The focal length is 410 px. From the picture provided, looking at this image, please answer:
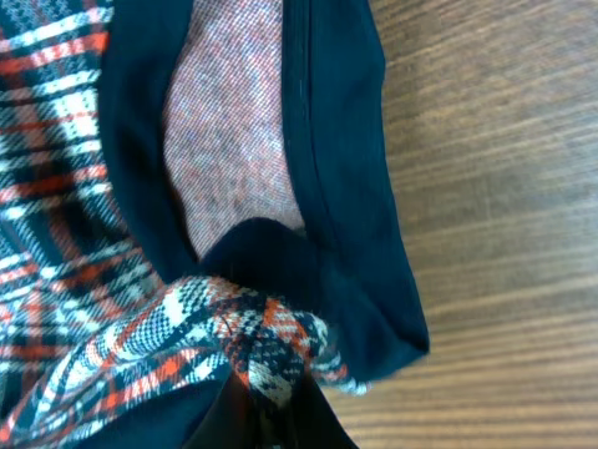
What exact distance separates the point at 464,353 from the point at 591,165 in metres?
0.070

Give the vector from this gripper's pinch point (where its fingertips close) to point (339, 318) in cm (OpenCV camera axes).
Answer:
(1.8, -0.5, 3.2)

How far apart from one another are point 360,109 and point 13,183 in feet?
0.375

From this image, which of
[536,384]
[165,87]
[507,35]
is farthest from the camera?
[536,384]

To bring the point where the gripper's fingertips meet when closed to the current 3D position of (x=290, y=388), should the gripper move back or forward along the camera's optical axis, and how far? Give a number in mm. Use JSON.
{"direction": "back", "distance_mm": 22}

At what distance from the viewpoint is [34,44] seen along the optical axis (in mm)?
117

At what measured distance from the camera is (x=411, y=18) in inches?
3.88

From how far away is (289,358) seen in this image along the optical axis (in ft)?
0.266

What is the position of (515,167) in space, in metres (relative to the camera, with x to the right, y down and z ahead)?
(0.057, -0.015, 0.109)

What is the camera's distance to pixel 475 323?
0.437ft

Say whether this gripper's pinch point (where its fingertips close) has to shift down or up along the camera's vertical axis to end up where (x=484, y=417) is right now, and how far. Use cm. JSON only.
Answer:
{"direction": "down", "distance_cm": 3.6}

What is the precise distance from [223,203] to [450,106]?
72 mm

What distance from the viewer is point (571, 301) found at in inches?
4.84

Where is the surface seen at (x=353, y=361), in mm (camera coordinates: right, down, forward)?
(18, 45, 133)

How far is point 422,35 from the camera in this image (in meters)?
0.100

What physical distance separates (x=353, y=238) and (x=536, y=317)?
6.2 centimetres

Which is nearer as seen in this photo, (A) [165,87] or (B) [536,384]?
(A) [165,87]

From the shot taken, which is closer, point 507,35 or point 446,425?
point 507,35

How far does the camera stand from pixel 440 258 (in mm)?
126

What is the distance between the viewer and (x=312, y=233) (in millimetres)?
126

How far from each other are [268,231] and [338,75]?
0.051 metres

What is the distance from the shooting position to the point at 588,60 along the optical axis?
9.5 centimetres

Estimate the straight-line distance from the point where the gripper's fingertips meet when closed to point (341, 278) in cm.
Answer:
4.1

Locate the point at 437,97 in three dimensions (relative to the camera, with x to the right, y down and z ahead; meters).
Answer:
(0.036, -0.032, 0.105)

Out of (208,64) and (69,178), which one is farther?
(69,178)

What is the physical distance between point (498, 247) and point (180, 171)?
0.100 metres

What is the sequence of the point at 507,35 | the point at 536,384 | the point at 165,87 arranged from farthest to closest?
the point at 536,384
the point at 165,87
the point at 507,35
